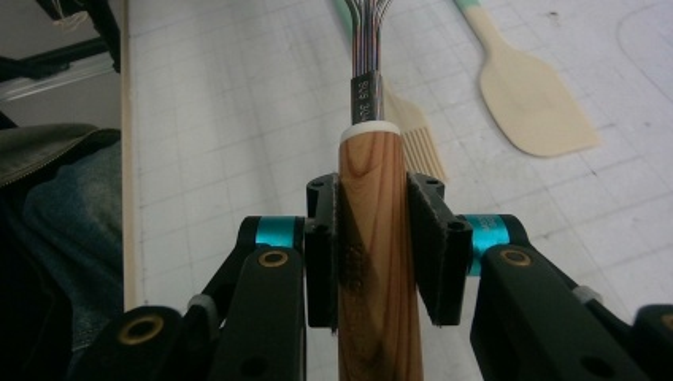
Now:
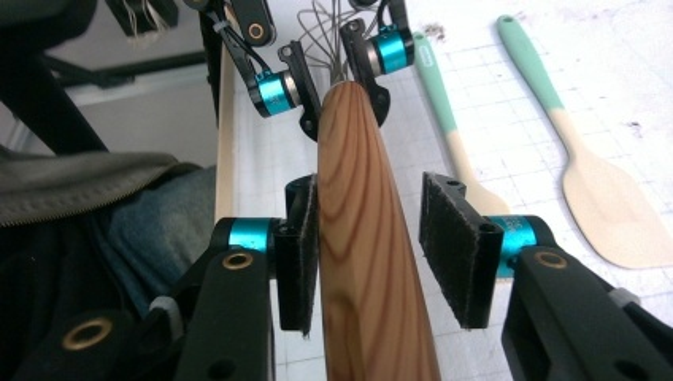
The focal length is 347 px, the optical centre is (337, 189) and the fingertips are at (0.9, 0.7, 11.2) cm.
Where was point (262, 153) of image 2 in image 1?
[161, 96]
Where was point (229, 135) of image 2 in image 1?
[128, 83]
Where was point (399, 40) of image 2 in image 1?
out of view
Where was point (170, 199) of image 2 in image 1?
[88, 169]
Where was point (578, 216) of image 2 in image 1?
[496, 113]
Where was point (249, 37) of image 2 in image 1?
out of view
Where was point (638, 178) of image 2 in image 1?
[557, 67]
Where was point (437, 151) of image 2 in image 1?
[349, 68]
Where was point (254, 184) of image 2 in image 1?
[154, 129]
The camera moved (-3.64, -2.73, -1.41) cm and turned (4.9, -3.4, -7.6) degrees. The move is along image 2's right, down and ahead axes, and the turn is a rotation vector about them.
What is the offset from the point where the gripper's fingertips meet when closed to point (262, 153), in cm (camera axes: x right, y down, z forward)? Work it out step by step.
Same point in image 1: (161, 96)
Lens distortion: small
Without the rotation = (161, 96) rotated by (-4.9, 3.4, 7.6) degrees = (201, 109)
Disparity in x = 201 - 262 = -61 px
Pixels from centre = 201 - 337 = -136 px
Depth = (focal length * move right - pixels from centre * move ahead) / disparity = (347 * (-3.64) - (-136) * (-1.41)) / (-61) = (-1263.08 - 191.76) / (-61) = -1454.84 / (-61) = 23.8 cm
Right of the camera = (x - centre x) * depth / focal length = (262 - 337) * 23.8 / 347 = -5.1 cm
Down from the camera = (y - centre y) * depth / focal length = (153 - 189) * 23.8 / 347 = -2.5 cm
Offset = (right, down, depth) - fingertips = (-5.1, -2.5, 23.8) - (0.9, 0.7, 11.2) = (-6.0, -3.2, 12.6) cm
Would closing now pinch that exact spot? no
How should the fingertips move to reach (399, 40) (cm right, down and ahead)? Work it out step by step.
Same point in image 1: out of view, so can't triangulate
Depth by eye ≈ 12.8 cm
Right of the camera = (x - centre x) * depth / focal length = (399 - 337) * 12.8 / 347 = 2.3 cm
Down from the camera = (y - centre y) * depth / focal length = (40 - 189) * 12.8 / 347 = -5.5 cm
Offset = (right, down, depth) - fingertips = (2.3, -5.5, 12.8) - (0.9, 0.7, 11.2) = (1.4, -6.2, 1.6) cm
Would closing now pinch that exact spot? no
